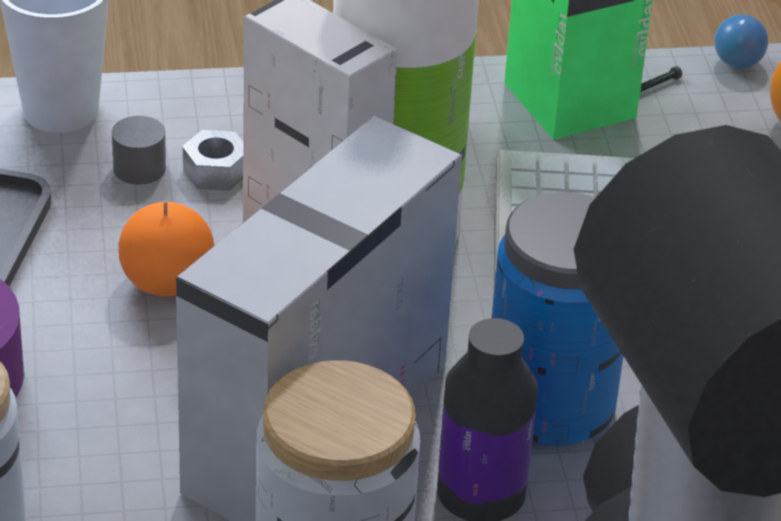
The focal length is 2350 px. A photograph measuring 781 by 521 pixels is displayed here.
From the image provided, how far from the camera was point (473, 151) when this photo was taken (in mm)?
1603

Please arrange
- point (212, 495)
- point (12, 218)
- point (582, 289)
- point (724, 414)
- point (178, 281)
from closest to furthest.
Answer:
point (724, 414) < point (582, 289) < point (178, 281) < point (212, 495) < point (12, 218)

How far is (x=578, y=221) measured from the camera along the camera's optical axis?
1330 millimetres

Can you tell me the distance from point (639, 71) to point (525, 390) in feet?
1.30

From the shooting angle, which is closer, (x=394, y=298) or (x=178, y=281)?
(x=178, y=281)

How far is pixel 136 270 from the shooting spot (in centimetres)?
144.4

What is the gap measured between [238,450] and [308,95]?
23.2 centimetres

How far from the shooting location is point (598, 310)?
38.13 inches

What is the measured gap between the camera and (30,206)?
1531mm

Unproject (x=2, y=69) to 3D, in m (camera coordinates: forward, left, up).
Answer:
(3.048, 0.504, 0.248)

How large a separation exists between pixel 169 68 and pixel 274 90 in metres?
1.67

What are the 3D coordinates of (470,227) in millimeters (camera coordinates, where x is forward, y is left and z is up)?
(1539, -53, 22)

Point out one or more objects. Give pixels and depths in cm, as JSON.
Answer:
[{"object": "nut", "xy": [214, 159], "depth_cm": 154.9}, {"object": "cylinder", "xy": [138, 150], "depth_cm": 154.0}]

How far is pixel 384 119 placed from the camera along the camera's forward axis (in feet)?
4.62

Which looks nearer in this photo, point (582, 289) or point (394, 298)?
point (582, 289)

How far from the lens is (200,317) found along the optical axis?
1.24 m

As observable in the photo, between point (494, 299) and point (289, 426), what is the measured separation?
0.20 metres

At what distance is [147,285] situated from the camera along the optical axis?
1448 mm
